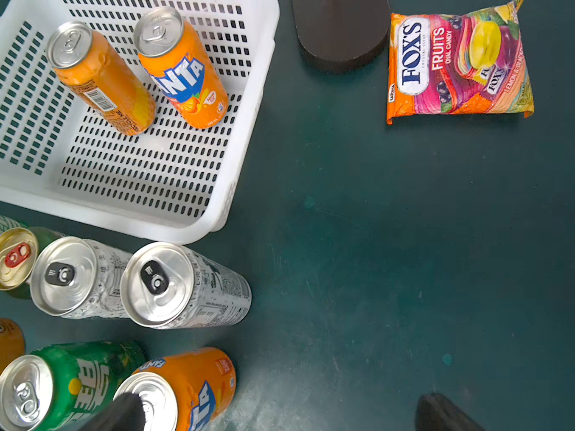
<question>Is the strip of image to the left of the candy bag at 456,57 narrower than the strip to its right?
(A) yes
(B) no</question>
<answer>B</answer>
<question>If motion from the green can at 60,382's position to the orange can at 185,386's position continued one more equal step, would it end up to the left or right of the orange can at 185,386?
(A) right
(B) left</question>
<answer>A</answer>
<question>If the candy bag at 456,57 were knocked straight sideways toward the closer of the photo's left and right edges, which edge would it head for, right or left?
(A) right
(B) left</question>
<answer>A</answer>
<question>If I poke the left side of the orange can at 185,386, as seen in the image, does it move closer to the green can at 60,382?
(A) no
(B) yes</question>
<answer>A</answer>
